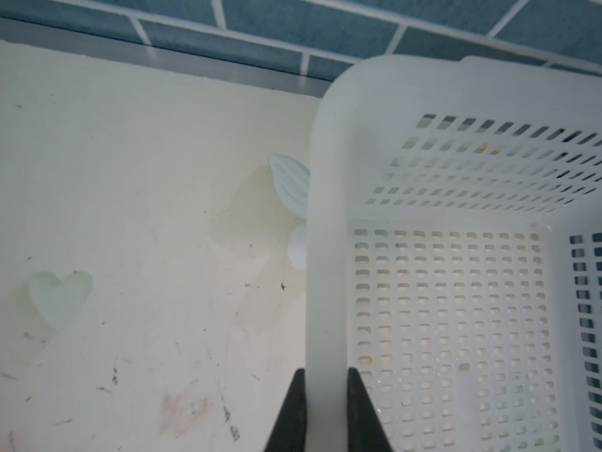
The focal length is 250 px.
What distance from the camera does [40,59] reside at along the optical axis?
7.64 inches

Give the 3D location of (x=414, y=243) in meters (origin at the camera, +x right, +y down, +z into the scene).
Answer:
(0.084, 0.012, 0.181)

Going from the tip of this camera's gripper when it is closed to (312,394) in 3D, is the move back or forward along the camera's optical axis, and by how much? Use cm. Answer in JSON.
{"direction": "back", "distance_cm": 2.0}

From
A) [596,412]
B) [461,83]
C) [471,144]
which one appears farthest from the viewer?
[596,412]

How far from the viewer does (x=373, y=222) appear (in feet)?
0.587

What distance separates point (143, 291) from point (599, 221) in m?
0.321

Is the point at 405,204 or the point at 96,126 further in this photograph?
the point at 96,126

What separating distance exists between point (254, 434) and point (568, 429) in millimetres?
234

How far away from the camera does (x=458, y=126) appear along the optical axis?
0.108 m

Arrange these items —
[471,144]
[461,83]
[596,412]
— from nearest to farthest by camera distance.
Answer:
[461,83], [471,144], [596,412]

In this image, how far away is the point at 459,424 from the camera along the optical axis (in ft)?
0.536

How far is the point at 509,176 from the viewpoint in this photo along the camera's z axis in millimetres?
140

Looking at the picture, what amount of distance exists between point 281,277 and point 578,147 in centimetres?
18.4

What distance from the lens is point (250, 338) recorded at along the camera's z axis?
17.8 centimetres

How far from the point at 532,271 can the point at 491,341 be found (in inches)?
2.57

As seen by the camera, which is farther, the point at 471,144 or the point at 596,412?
the point at 596,412

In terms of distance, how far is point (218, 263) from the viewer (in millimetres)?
184

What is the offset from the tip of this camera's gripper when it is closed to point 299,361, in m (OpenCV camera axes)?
(-0.008, 0.036, 0.086)

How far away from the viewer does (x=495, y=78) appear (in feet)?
0.301

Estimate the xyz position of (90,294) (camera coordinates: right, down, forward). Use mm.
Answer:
(-132, 41, 173)

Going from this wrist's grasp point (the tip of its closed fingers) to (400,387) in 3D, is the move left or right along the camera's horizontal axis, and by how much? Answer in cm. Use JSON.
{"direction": "right", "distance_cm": 6.0}

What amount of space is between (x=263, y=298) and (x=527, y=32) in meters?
0.245

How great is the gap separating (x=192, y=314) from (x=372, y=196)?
0.140 m

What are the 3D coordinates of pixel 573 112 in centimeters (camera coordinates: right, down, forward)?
(11.4, -4.5, 9.8)

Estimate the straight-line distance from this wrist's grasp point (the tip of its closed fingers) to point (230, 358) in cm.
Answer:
10.3

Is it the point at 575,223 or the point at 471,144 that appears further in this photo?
the point at 575,223

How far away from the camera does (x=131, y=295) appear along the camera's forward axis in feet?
0.573
